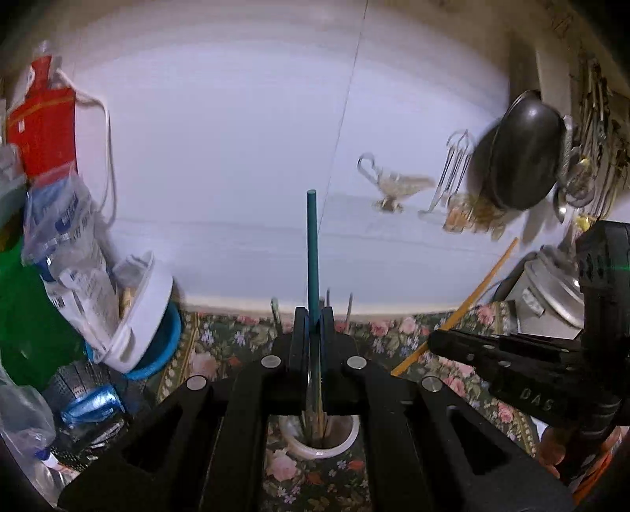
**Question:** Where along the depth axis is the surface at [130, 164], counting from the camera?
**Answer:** 0.257 m

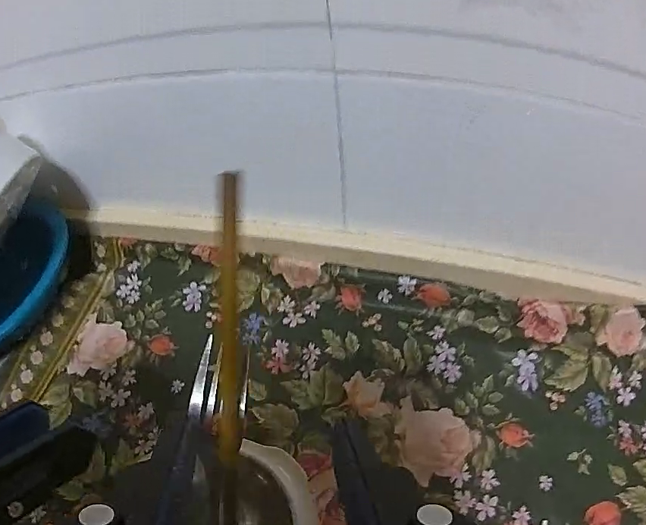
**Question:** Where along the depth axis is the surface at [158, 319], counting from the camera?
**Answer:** 0.358 m

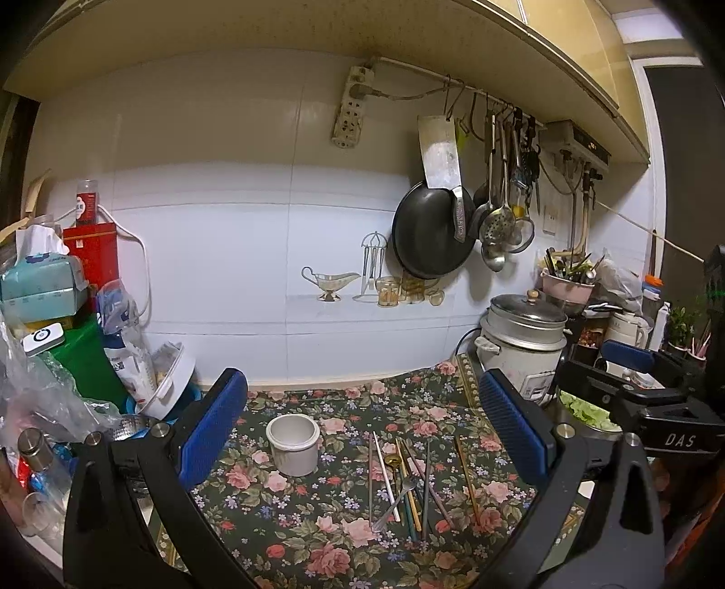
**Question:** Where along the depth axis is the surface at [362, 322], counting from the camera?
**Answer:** 0.679 m

